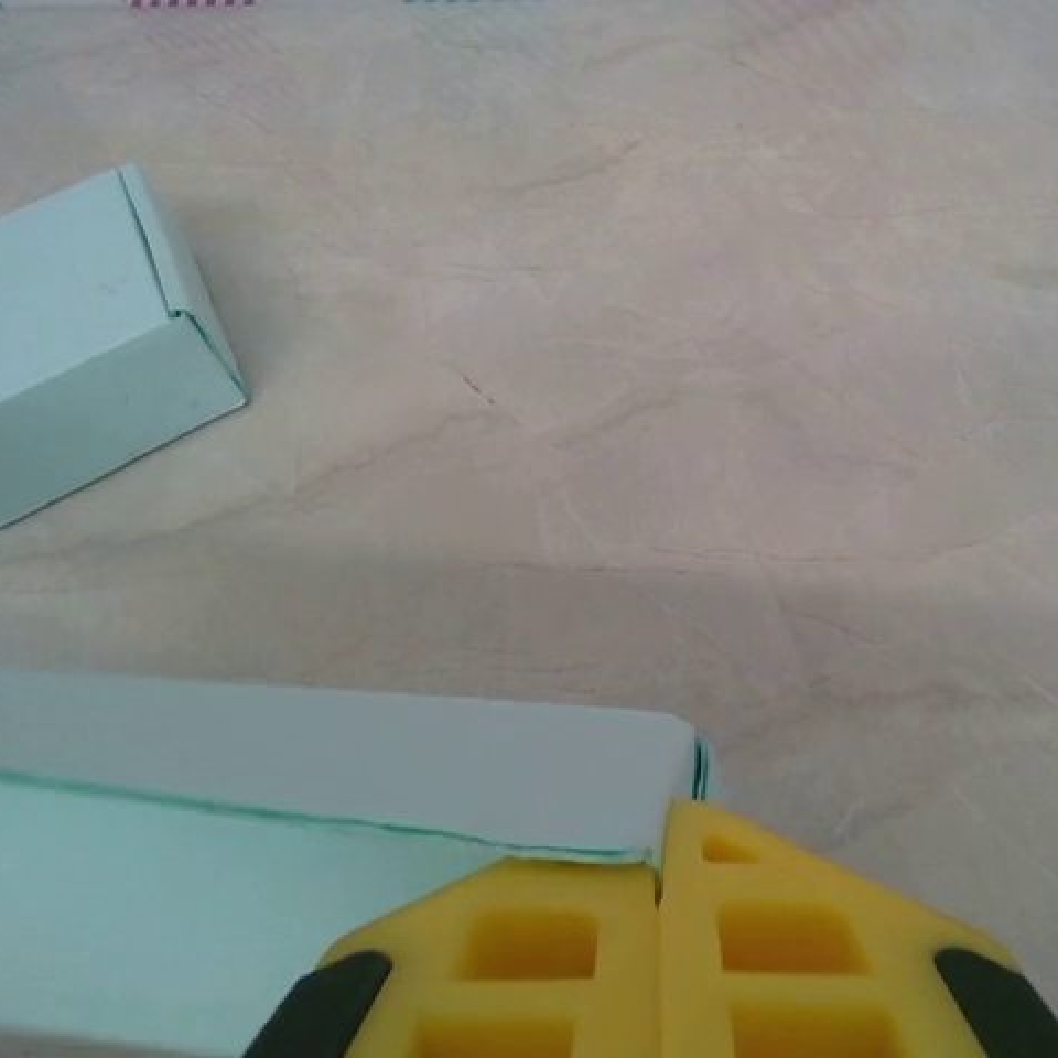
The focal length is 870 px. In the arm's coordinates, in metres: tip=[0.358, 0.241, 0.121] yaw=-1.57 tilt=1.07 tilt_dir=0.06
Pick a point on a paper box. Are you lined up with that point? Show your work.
Paper box: pixel (166, 847)
Where the gripper would land if lowered vertically: (719, 990)
Gap right in the picture ≈ -0.057 m
Gap up in the picture ≈ 0.003 m
Picture right, in the arm's axes = (cos(yaw), sin(yaw)) = (cos(-1.57), sin(-1.57)) = (0.001, -1.000)
Picture up, in the arm's axes = (-sin(yaw), cos(yaw)) = (1.000, 0.001)
Move = gap right · picture right + gap up · picture up = -0.057 · (0.001, -1.000) + 0.003 · (1.000, 0.001) = (0.003, 0.057) m
Target = tip + move = (0.358, 0.241) + (0.003, 0.057) = (0.361, 0.298) m
Distance to move = √(0.003² + 0.057²) = 0.057 m
Lined up (within 0.02 m)? 0.057 ≥ 0.02, so no
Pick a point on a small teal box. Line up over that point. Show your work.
Small teal box: pixel (89, 347)
Where the gripper would land if lowered vertically: (719, 990)
Gap right in the picture ≈ -0.183 m
Gap up in the picture ≈ 0.174 m
Picture right, in the arm's axes = (cos(yaw), sin(yaw)) = (cos(-1.57), sin(-1.57)) = (0.001, -1.000)
Picture up, in the arm's axes = (-sin(yaw), cos(yaw)) = (1.000, 0.001)
Move = gap right · picture right + gap up · picture up = -0.183 · (0.001, -1.000) + 0.174 · (1.000, 0.001) = (0.174, 0.183) m
Target = tip + move = (0.358, 0.241) + (0.174, 0.183) = (0.532, 0.424) m
Distance to move = √(0.174² + 0.183²) = 0.253 m
Already lined up (within 0.02 m)? 0.253 ≥ 0.02, so no
